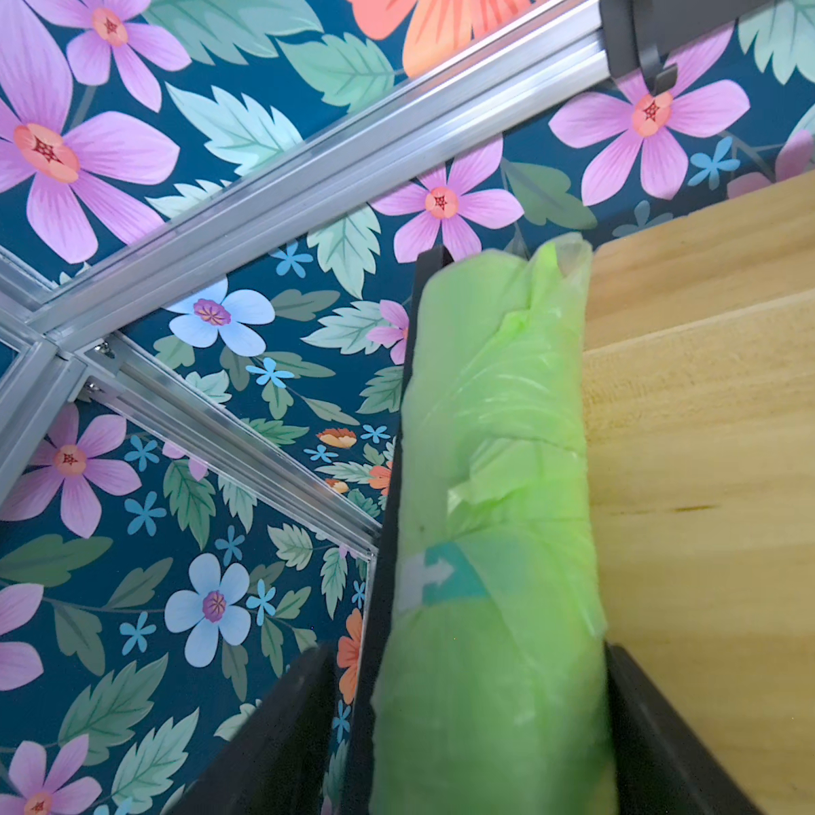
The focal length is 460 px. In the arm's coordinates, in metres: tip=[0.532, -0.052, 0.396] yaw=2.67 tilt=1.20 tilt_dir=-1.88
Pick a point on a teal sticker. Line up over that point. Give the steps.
Teal sticker: at (439, 575)
Where the gripper would land: (469, 668)
Error right in the picture ≈ 0.003 m
Error up in the picture ≈ 0.011 m
Picture right, in the arm's axes = (cos(yaw), sin(yaw)) = (cos(2.67), sin(2.67)) = (-0.891, 0.454)
Picture up, in the arm's axes = (-sin(yaw), cos(yaw)) = (-0.454, -0.891)
Move = error right · picture right + error up · picture up = 0.003 · (-0.891, 0.454) + 0.011 · (-0.454, -0.891) = (-0.008, -0.008) m
New position = tip + move = (0.532, -0.052) + (-0.008, -0.008) = (0.524, -0.060) m
Length of the move = √((-0.008)² + (-0.008)²) = 0.011 m
Lined up before moving (within 0.02 m)? 0.011 < 0.02, so yes
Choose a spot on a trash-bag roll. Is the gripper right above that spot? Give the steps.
Trash-bag roll: at (495, 494)
Where the gripper would land: (469, 668)
Error right in the picture ≈ 0.014 m
Error up in the picture ≈ 0.025 m
Picture right, in the arm's axes = (cos(yaw), sin(yaw)) = (cos(2.67), sin(2.67)) = (-0.891, 0.454)
Picture up, in the arm's axes = (-sin(yaw), cos(yaw)) = (-0.454, -0.891)
Move = error right · picture right + error up · picture up = 0.014 · (-0.891, 0.454) + 0.025 · (-0.454, -0.891) = (-0.024, -0.016) m
New position = tip + move = (0.532, -0.052) + (-0.024, -0.016) = (0.508, -0.068) m
Length of the move = √((-0.024)² + (-0.016)²) = 0.029 m
Lined up (within 0.02 m)? 0.029 ≥ 0.02, so no
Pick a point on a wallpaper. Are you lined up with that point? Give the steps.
Wallpaper: at (178, 508)
Where the gripper would land: (469, 668)
Error right in the picture ≈ -0.340 m
Error up in the picture ≈ 0.179 m
Picture right, in the arm's axes = (cos(yaw), sin(yaw)) = (cos(2.67), sin(2.67)) = (-0.891, 0.454)
Picture up, in the arm's axes = (-sin(yaw), cos(yaw)) = (-0.454, -0.891)
Move = error right · picture right + error up · picture up = -0.340 · (-0.891, 0.454) + 0.179 · (-0.454, -0.891) = (0.222, -0.314) m
New position = tip + move = (0.532, -0.052) + (0.222, -0.314) = (0.754, -0.366) m
Length of the move = √(0.222² + (-0.314)²) = 0.385 m
Lined up (within 0.02 m)? 0.385 ≥ 0.02, so no
